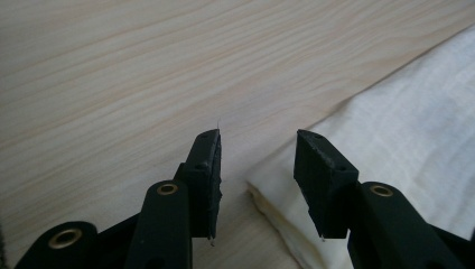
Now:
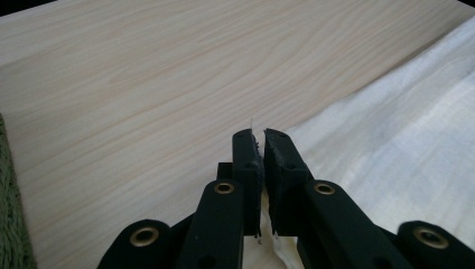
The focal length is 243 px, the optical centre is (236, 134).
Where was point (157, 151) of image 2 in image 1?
[145, 74]
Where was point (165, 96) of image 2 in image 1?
[157, 16]
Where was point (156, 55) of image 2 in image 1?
out of view
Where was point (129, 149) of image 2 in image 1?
[111, 70]
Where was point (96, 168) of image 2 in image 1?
[71, 88]
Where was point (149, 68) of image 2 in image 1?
out of view
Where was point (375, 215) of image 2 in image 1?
[397, 160]
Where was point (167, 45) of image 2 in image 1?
out of view
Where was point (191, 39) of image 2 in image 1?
out of view
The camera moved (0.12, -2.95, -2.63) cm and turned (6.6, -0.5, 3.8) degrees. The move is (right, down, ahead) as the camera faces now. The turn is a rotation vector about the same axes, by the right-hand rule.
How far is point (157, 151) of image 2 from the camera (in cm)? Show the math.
In image 1: (145, 74)
Lens distortion: small
Corrected for the turn = (145, 74) rotated by (-6.6, 0.5, -3.8) degrees = (146, 109)
Shift in y = 109 - 151 = -42 px
Pixels from centre = 109 - 134 = -25 px
Depth = (focal length × move down - pixels from centre × move ahead) / shift = (243 × (-2.95) - (-25) × (-2.63)) / (-42) = (-716.85 - 65.75) / (-42) = -782.6 / (-42) = 18.6 cm
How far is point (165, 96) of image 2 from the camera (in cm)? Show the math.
In image 1: (157, 16)
Lens distortion: small
Corrected for the turn = (157, 16) rotated by (-6.6, 0.5, -3.8) degrees = (157, 54)
Shift in y = 54 - 96 = -42 px
Pixels from centre = 54 - 134 = -80 px
Depth = (focal length × move down - pixels from centre × move ahead) / shift = (243 × (-2.95) - (-80) × (-2.63)) / (-42) = (-716.85 - 210.4) / (-42) = -927.25 / (-42) = 22.1 cm
